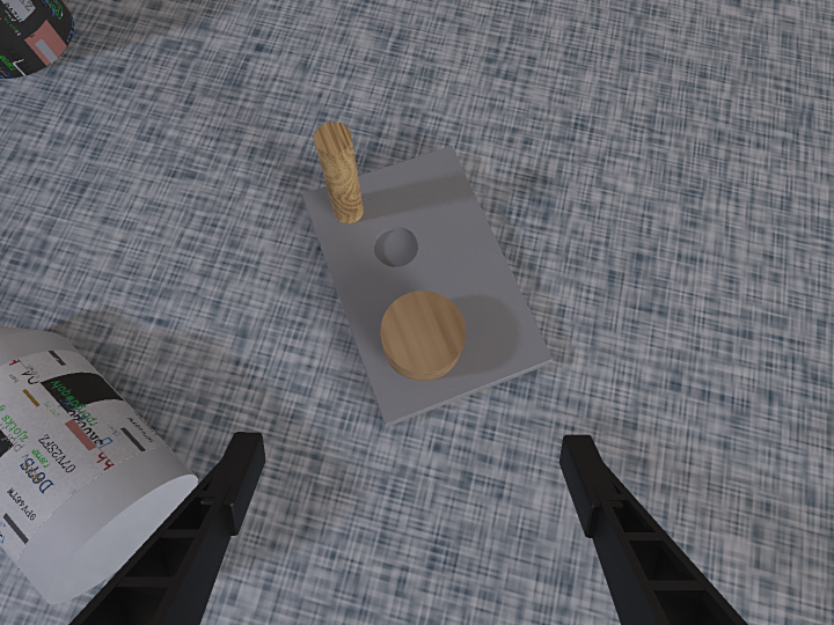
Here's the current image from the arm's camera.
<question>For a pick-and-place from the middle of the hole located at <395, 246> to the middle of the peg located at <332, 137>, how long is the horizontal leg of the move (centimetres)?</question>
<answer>Approximately 3.0 cm</answer>
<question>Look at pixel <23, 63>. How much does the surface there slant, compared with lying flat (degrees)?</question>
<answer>Approximately 89°</answer>
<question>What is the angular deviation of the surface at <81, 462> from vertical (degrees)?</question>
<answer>Approximately 63°</answer>
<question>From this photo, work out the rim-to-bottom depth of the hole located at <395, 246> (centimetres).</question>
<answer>Approximately 0.4 cm</answer>
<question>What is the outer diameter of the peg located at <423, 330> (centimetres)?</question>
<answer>Approximately 3.6 cm</answer>
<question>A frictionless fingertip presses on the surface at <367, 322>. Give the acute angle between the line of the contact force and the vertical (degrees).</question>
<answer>Approximately 0°</answer>
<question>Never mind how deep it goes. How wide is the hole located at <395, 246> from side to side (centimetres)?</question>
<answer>Approximately 2.1 cm</answer>
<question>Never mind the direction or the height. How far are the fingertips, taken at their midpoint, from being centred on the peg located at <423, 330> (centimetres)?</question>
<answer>Approximately 5.1 cm</answer>
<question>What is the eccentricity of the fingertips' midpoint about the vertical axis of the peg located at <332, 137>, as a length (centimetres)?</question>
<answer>Approximately 12.2 cm</answer>
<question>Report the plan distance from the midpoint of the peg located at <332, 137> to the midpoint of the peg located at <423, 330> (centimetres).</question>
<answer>Approximately 7.6 cm</answer>
